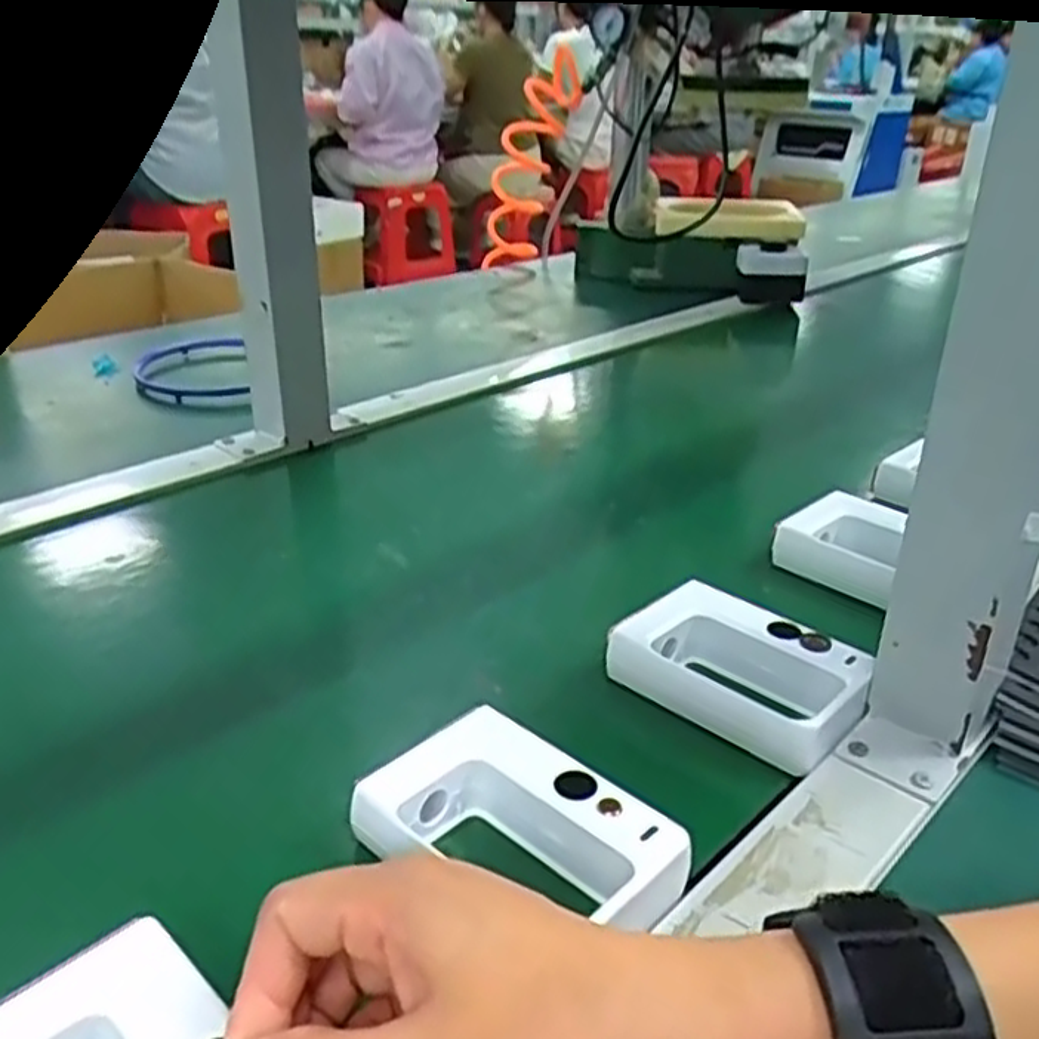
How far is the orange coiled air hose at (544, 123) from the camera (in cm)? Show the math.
Edge pixels: (560, 47), (502, 263)
Physical size: about 22.4 cm
Size in pixels = sqrt((560 - 502)^2 + (263 - 47)^2) = 224 px
Focal length: about 930 px
Distance from the camera = focal length * physical size / size in pixels = 930 * 22.4 / 224 = 93.0 cm
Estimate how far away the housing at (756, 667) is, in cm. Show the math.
Edge pixels: (630, 614), (853, 727)
Physical size: about 10.5 cm
Size in pixels = sqrt((853 - 630)^2 + (727 - 614)^2) = 250 px
Distance from the camera = focal length * physical size / size in pixels = 930 * 10.5 / 250 = 39.1 cm
